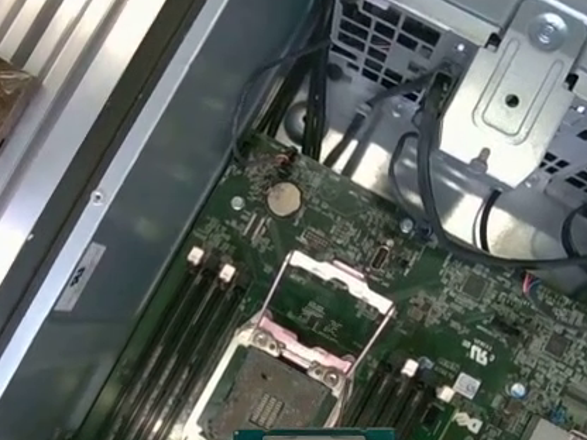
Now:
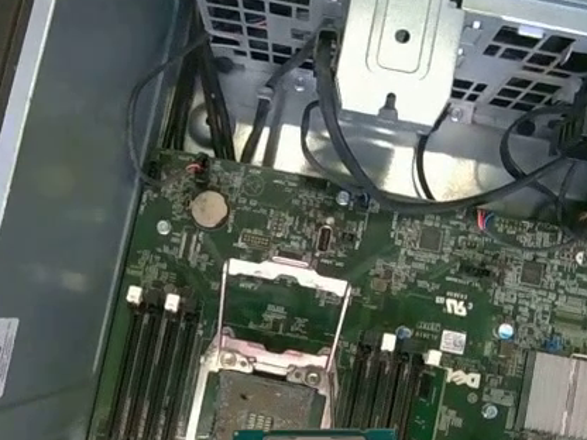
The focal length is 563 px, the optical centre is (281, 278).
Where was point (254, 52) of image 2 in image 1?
[366, 70]
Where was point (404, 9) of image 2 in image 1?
[521, 76]
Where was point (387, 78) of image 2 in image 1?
[487, 133]
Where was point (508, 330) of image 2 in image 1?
[520, 390]
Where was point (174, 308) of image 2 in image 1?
[227, 278]
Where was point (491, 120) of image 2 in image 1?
[561, 195]
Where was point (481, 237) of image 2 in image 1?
[521, 299]
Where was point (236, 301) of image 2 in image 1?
[282, 288]
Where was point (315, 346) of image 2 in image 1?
[341, 350]
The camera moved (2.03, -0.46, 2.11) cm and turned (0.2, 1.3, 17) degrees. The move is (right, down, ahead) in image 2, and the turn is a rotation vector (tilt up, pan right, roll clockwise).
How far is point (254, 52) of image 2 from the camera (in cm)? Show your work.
In image 1: (366, 70)
Lens distortion: small
With the camera's turn undone = (366, 70) rotated by (-0.2, -1.3, -17) degrees = (289, 59)
Shift in x = 289 - 254 = 35 px
Pixels from centre = 289 - 281 = 8 px
Depth = (focal length * move right - pixels from centre * move ahead) / shift = (563 * 2.03 - 8 * 2.11) / 35 = (1142.89 - 16.88) / 35 = 1126.01 / 35 = 32.2 cm
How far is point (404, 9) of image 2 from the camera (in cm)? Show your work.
In image 1: (521, 76)
Lens distortion: small
With the camera's turn undone = (521, 76) rotated by (-0.2, -1.3, -17) degrees = (438, 21)
Shift in x = 438 - 404 = 34 px
Pixels from centre = 438 - 281 = 157 px
Depth = (focal length * move right - pixels from centre * move ahead) / shift = (563 * 2.03 - 157 * 2.11) / 34 = (1142.89 - 331.27) / 34 = 811.62 / 34 = 23.9 cm
